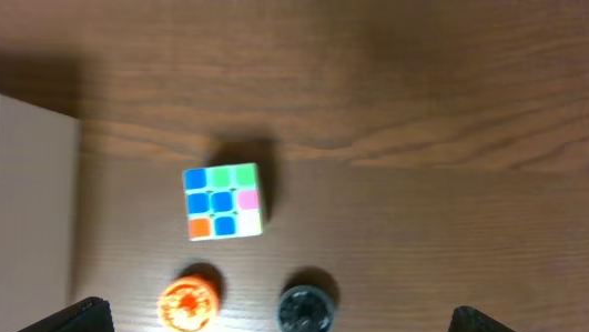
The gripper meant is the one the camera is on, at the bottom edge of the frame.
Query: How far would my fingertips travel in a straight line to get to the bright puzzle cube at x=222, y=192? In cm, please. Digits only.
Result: 19.3
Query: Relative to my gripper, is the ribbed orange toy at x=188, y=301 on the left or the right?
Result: left
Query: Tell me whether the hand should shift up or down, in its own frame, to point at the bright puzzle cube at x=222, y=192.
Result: down
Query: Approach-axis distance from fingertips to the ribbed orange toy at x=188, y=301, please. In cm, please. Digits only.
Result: 17.7
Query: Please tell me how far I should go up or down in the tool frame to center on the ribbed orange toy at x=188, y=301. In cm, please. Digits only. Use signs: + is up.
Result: -14.2
